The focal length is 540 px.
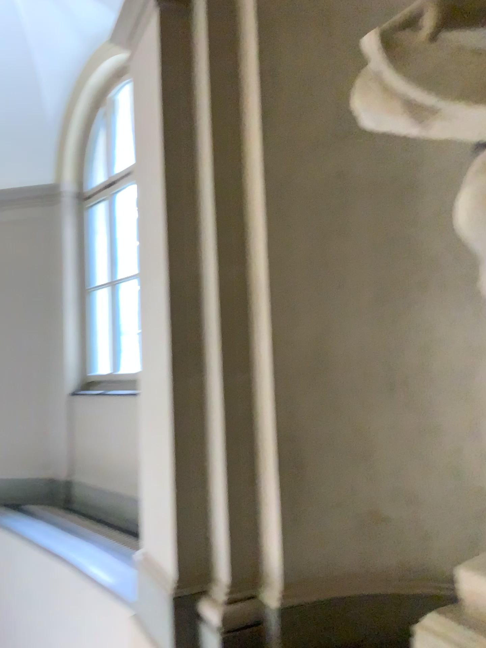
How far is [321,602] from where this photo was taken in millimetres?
2291

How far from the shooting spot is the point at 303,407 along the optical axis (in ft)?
7.87

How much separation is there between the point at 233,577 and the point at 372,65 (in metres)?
2.07

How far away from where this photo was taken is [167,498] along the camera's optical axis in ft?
8.14

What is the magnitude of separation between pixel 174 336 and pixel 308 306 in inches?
25.3

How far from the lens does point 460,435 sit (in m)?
2.33

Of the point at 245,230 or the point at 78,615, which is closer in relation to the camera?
the point at 245,230

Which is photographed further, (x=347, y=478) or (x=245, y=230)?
(x=245, y=230)

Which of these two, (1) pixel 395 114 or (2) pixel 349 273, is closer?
(1) pixel 395 114

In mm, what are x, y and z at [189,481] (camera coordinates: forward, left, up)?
(2523, 252, -740)

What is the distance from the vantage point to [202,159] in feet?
8.36

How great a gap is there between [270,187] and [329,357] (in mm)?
812

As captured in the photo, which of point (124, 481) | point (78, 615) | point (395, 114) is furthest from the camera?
point (124, 481)

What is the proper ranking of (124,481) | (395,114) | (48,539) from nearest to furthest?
(395,114) < (48,539) < (124,481)

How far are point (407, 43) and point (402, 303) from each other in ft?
4.08

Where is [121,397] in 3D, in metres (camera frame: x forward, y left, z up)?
(4.70, 1.06, -0.65)

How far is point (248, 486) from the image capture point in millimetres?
2445

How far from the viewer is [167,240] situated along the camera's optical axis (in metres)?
2.59

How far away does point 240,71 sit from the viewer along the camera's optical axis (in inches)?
102

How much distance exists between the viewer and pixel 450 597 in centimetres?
227

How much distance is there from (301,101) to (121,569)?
2.90 metres

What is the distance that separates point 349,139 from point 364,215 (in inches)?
14.8

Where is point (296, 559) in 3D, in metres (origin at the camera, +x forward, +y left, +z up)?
(2.32, -0.22, -1.02)
